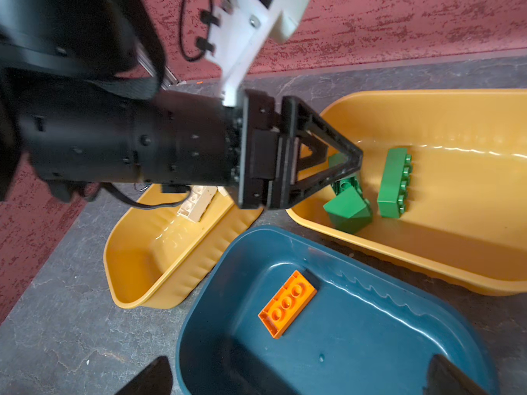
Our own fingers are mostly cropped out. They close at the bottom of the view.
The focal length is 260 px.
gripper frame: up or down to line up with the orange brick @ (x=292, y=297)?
The gripper should go down.
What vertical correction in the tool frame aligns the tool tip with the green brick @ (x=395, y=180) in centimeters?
Jog 0.9 centimetres up.
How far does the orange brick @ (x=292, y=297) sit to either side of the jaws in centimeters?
Probably 0.4 centimetres to the left.
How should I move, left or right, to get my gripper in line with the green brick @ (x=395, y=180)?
The answer is right.
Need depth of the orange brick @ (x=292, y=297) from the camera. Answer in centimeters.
That's 28.5 centimetres.
